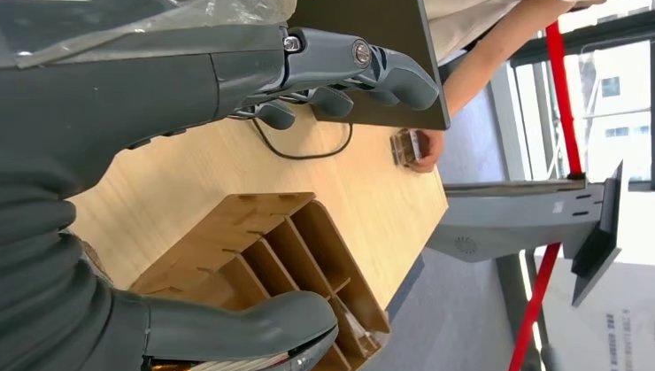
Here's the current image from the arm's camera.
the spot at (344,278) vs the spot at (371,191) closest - The spot at (344,278).
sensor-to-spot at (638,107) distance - 229.2 cm.
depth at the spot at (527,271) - 234.3 cm.
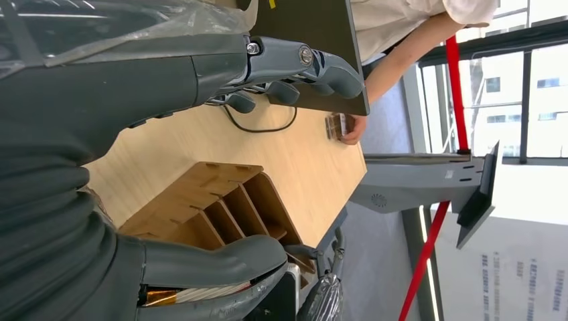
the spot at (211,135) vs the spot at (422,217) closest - The spot at (211,135).
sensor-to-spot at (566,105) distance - 213.9 cm.
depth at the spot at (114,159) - 27.0 cm.
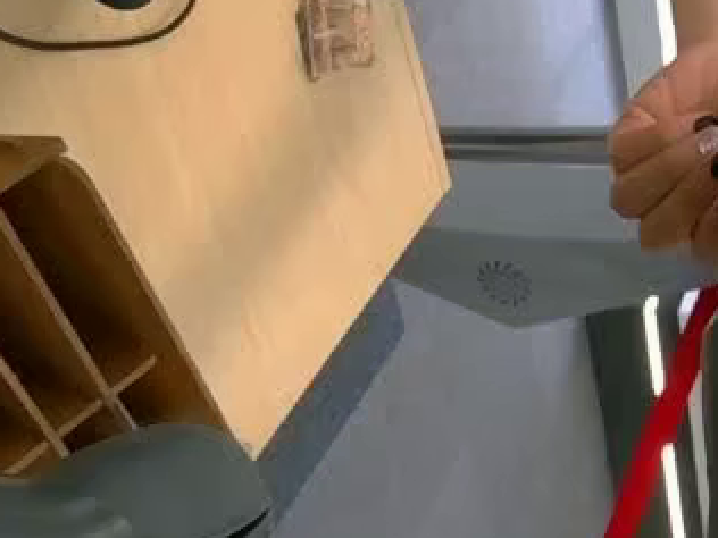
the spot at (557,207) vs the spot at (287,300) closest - The spot at (287,300).
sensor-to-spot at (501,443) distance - 217.6 cm.
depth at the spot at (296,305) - 56.5 cm.
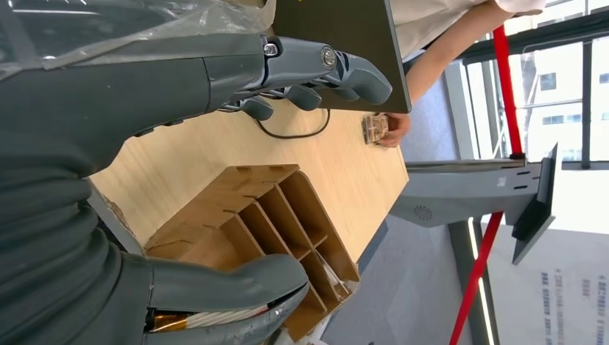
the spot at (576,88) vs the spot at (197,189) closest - The spot at (197,189).
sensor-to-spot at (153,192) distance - 28.7 cm.
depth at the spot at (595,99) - 217.3 cm.
